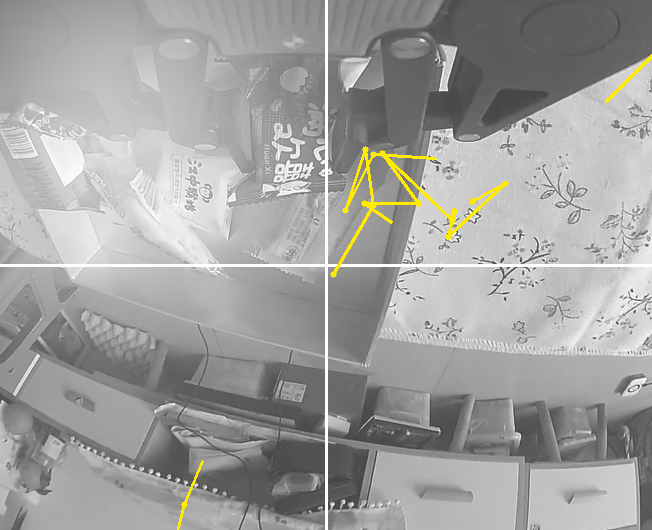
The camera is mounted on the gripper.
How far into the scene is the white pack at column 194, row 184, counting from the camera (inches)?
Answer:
8.4
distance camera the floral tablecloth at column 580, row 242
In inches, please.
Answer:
7.9
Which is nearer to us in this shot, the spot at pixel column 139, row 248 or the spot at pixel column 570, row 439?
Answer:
spot at pixel column 139, row 248
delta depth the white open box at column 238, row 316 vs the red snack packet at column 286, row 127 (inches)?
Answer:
5.5
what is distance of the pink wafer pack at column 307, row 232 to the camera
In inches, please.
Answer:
8.0
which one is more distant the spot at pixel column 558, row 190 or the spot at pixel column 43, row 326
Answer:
spot at pixel column 43, row 326
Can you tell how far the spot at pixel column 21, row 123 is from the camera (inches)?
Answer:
4.9
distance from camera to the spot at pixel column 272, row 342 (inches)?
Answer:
10.2
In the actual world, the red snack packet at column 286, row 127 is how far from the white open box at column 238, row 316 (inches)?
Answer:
6.7
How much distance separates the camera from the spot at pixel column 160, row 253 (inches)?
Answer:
11.5
